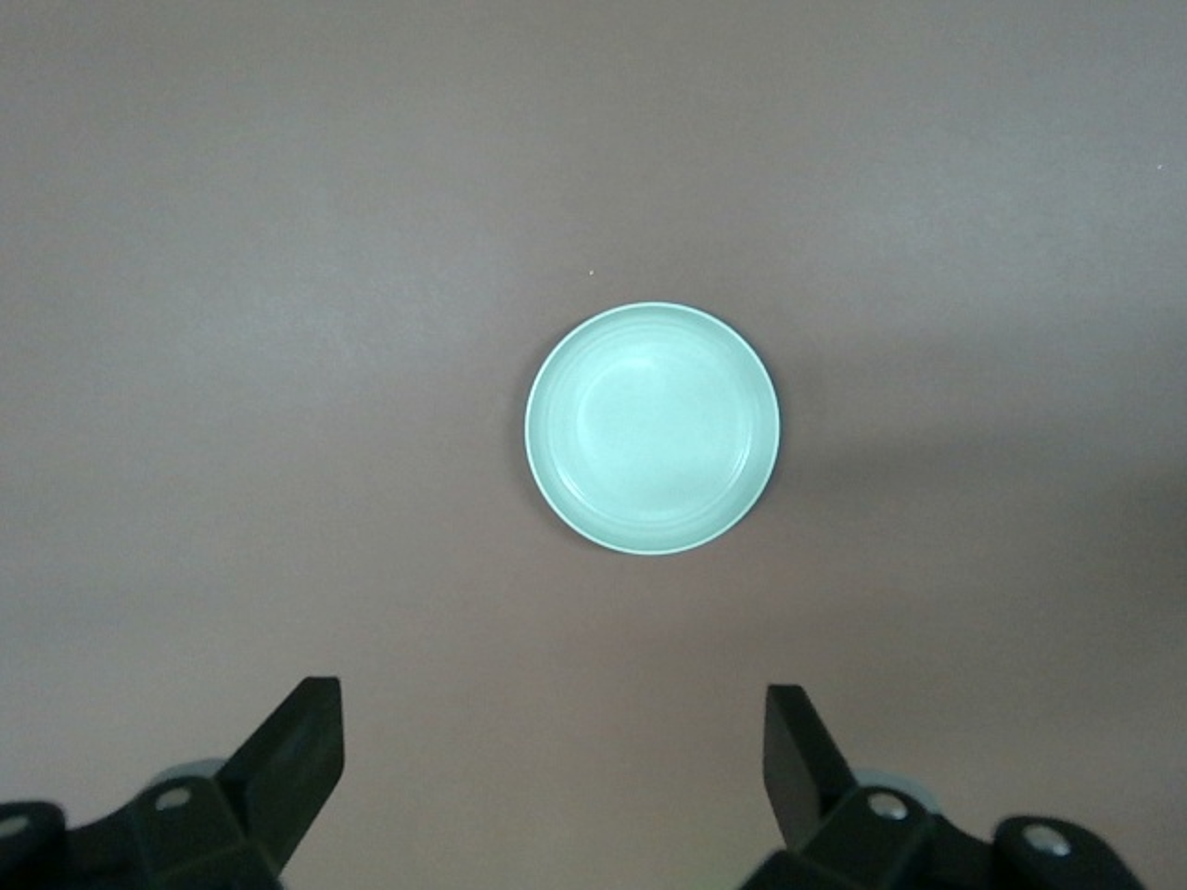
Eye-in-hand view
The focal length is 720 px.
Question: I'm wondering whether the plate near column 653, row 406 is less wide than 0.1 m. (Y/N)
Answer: N

